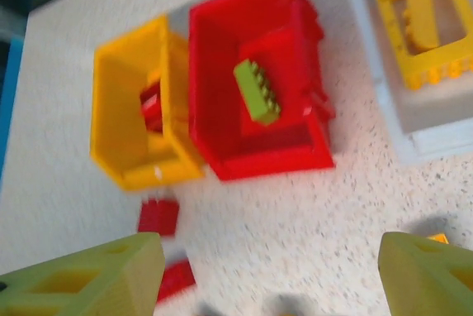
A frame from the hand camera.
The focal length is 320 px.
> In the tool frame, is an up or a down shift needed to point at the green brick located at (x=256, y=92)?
down
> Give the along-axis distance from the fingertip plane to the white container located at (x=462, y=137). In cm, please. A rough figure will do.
14
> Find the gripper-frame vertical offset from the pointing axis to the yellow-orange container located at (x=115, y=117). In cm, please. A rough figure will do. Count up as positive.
-9
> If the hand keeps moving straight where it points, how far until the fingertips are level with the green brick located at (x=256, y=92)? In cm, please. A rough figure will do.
24
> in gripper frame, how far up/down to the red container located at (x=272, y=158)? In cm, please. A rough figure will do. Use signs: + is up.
-8
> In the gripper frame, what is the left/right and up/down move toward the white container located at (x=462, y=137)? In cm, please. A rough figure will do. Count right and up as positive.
14, -4
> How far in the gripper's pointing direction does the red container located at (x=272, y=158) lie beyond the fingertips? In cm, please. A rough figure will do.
18
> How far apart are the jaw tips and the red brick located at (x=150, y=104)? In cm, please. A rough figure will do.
32
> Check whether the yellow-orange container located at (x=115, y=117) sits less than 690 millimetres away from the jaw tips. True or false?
True
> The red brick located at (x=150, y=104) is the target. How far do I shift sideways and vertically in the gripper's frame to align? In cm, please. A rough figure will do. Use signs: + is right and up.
-14, -7
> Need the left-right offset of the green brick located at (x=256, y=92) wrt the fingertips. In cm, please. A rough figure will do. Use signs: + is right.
-1
